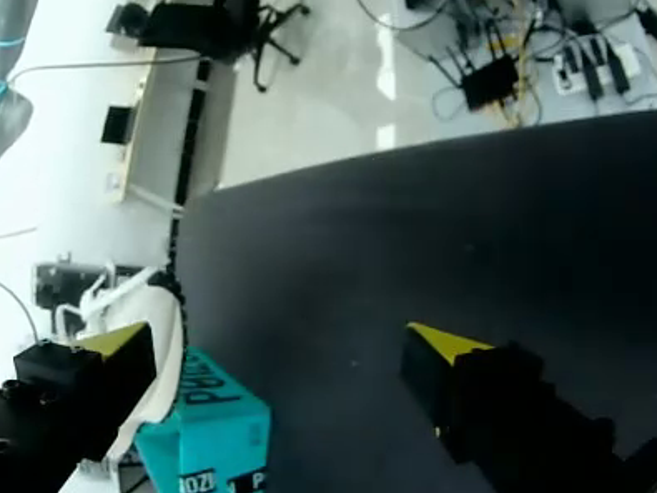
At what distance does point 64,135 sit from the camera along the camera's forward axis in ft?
7.407

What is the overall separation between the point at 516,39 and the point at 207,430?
1.218 m

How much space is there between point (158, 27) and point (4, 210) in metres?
2.081

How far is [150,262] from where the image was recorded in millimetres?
2881

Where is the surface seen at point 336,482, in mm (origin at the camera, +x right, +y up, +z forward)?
(24, -332, 414)

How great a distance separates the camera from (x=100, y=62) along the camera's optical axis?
2.389 meters

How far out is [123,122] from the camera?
7.994 feet

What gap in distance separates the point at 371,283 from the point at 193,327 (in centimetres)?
58.7

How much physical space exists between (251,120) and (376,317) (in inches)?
87.08

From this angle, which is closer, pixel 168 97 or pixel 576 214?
pixel 576 214

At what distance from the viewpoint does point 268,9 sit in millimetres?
1942

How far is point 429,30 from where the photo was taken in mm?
867

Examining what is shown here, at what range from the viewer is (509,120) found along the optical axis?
0.887 metres

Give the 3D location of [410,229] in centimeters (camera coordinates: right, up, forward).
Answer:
(9.0, 1.8, 38.0)

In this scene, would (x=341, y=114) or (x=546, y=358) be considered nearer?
(x=546, y=358)

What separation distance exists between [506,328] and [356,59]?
1596mm

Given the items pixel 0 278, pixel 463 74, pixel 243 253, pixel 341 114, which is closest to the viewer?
pixel 243 253

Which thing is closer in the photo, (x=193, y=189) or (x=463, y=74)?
(x=463, y=74)

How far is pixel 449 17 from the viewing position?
828 mm

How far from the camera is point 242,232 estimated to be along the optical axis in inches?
26.51

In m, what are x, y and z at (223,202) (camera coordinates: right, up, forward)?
(-0.235, 0.097, 0.761)

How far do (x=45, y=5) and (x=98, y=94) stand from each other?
1.185 m

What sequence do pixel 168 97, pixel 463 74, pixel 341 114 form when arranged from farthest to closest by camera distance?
pixel 168 97 → pixel 341 114 → pixel 463 74
